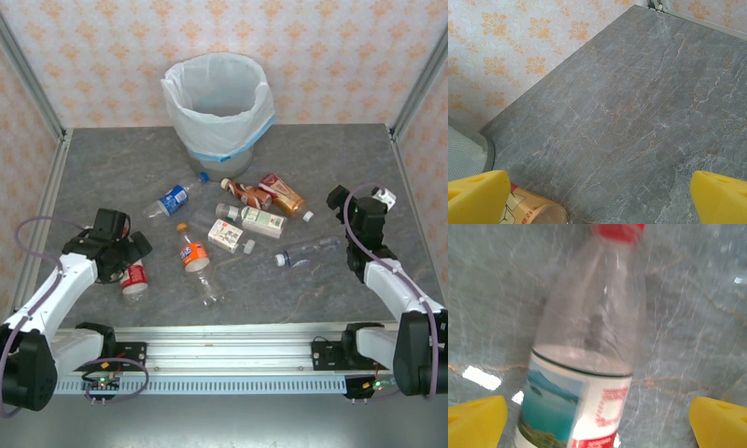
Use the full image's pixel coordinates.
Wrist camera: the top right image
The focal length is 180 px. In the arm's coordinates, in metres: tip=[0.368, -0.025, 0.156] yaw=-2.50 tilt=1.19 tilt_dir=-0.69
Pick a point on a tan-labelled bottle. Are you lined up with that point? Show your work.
Tan-labelled bottle: pixel (536, 212)
Where the gripper would land if lowered vertically: (667, 217)
Error right in the picture ≈ -0.125 m
Error up in the picture ≈ 0.005 m
Picture right, in the arm's axes = (cos(yaw), sin(yaw)) = (cos(-2.50), sin(-2.50)) = (-0.801, -0.598)
Picture up, in the arm's axes = (-sin(yaw), cos(yaw)) = (0.598, -0.801)
Move = error right × picture right + error up × picture up = -0.125 × (-0.801, -0.598) + 0.005 × (0.598, -0.801) = (0.103, 0.071) m
Target = tip + move = (0.368, -0.025) + (0.103, 0.071) = (0.471, 0.046) m
Distance to move = √(0.103² + 0.071²) = 0.125 m
Lined up (within 0.02 m)? 0.125 ≥ 0.02, so no
